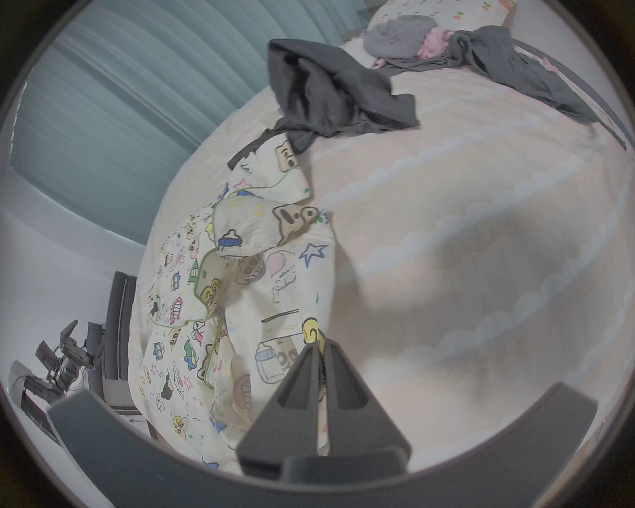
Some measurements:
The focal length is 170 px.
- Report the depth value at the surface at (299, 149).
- 8.8 inches.
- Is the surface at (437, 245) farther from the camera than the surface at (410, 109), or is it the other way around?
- The surface at (410, 109).
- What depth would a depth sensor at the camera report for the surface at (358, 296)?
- 5.0 inches.
